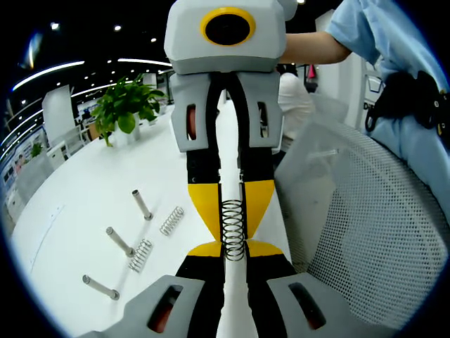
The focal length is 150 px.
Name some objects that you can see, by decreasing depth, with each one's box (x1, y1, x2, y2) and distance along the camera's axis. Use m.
- green potted plant: [92, 75, 165, 146], 0.417 m
- metal rod: [132, 189, 153, 220], 0.220 m
- metal rod: [106, 227, 135, 257], 0.157 m

